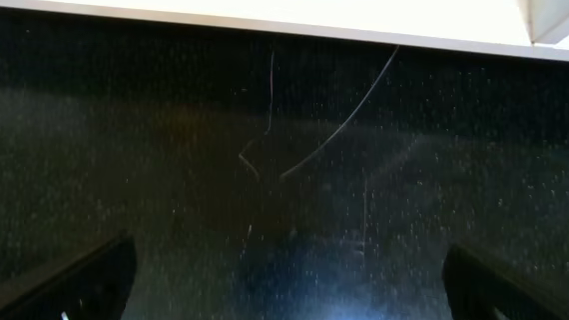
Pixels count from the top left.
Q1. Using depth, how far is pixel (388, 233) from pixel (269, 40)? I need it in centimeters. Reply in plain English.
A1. About 19.6 cm apart.

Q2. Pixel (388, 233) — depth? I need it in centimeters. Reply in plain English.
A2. Looks like 25.3 cm.

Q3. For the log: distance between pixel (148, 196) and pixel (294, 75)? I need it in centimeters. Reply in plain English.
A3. Just about 16.2 cm.

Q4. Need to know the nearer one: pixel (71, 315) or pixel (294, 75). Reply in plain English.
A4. Pixel (71, 315) is nearer the lens.

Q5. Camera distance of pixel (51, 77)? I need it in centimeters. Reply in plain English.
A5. Its depth is about 28.7 cm.

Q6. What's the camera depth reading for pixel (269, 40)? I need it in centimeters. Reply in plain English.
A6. Roughly 29.5 cm from the viewpoint.

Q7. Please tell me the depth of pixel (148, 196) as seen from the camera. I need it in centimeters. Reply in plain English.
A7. 26.0 cm from the camera.

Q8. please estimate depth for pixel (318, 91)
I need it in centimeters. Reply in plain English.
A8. Looks like 28.3 cm.

